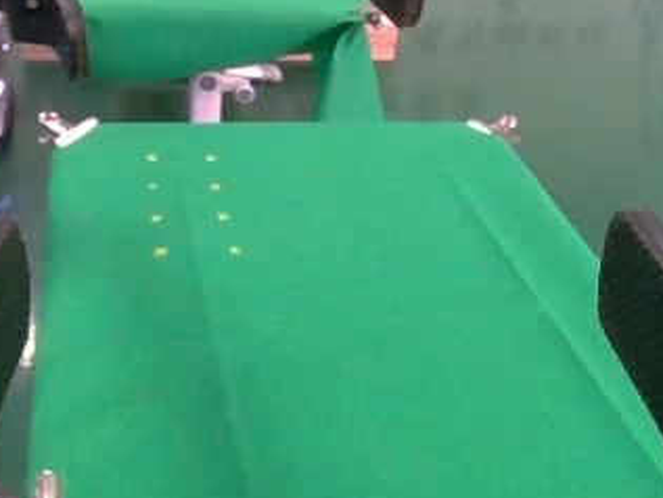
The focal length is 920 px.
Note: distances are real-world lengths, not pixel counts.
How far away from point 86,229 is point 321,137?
0.317m

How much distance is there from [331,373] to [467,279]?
185 millimetres

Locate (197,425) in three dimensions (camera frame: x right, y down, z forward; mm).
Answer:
(-102, 132, 687)

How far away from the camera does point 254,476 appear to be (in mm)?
656

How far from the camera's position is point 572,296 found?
0.854m

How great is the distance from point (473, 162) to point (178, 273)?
39.0cm

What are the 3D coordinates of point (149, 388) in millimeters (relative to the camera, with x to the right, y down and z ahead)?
(-143, 107, 708)

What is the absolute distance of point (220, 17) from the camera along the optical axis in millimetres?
1285

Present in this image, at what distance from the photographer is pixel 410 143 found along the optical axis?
106.3 centimetres

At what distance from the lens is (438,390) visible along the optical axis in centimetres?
74.1

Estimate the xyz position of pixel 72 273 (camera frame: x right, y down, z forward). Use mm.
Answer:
(-233, 21, 803)

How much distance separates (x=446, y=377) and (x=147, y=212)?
1.111ft

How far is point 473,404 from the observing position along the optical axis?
73.0 cm

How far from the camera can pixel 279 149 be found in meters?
1.023

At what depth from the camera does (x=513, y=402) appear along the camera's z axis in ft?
2.417

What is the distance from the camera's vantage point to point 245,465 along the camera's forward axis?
0.662 m
